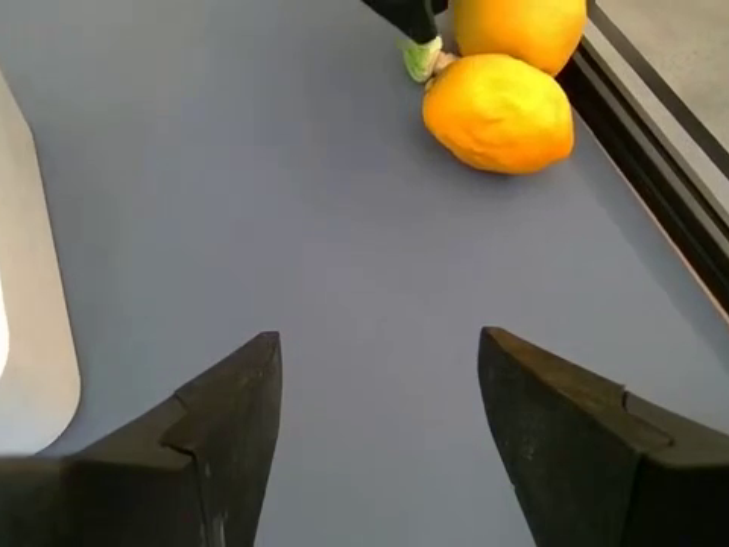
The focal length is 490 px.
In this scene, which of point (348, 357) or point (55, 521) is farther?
point (348, 357)

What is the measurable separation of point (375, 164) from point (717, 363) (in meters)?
0.20

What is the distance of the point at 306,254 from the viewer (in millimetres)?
241

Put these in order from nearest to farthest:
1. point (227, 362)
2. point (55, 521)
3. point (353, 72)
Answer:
point (55, 521) → point (227, 362) → point (353, 72)

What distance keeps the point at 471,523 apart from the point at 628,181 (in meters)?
0.21

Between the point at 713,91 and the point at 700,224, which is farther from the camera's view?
the point at 713,91

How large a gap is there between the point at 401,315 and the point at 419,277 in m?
0.02

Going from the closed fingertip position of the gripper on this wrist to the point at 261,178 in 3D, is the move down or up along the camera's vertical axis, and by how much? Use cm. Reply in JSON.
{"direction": "up", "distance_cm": 6.8}

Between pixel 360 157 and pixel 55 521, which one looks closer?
pixel 55 521

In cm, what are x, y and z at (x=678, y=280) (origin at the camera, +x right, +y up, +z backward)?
(16.4, -0.4, -27.1)

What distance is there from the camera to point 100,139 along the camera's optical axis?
0.817 ft

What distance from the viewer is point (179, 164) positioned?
25.0 cm

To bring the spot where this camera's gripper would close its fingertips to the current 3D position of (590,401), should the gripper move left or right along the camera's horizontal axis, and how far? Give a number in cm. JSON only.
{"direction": "right", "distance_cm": 3.0}

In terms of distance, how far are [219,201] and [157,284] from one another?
5.3cm

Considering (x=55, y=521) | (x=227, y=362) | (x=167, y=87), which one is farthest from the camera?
(x=167, y=87)

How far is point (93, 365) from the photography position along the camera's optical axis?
0.663 feet

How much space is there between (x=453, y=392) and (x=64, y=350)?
0.17 m

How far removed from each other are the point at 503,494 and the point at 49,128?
11.17 inches

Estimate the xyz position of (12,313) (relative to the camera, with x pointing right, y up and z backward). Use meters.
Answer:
(-0.102, -0.012, -0.134)

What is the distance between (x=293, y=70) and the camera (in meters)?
0.29

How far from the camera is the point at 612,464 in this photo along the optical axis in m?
0.07

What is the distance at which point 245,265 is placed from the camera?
0.766 feet

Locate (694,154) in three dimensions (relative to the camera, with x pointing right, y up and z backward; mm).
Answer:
(185, 67, -289)

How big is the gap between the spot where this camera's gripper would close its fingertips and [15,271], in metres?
0.12

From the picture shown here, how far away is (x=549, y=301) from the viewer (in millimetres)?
253

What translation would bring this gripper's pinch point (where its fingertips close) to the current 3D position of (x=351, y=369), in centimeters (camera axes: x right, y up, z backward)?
(-0.8, -2.5, -11.2)

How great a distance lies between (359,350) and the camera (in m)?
0.23
